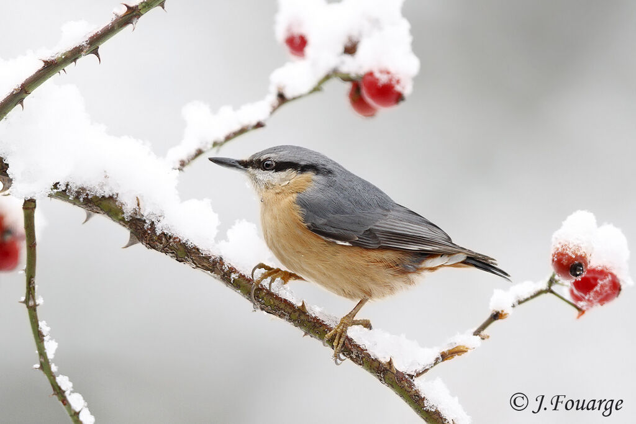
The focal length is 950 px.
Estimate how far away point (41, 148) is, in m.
0.275
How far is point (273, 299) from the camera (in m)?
0.303
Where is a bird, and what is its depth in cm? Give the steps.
Position in the image: (343, 231)
Edge pixels: (208, 157), (508, 280)
Size in pixels = √((508 - 208)² + (280 - 157)²) = 324 px
Actual size ≈ 13.0 cm
Distance from the camera = focal length · actual size / size in pixels = 950 · 13.0 / 324 = 38.1 cm
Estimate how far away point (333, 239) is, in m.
0.370
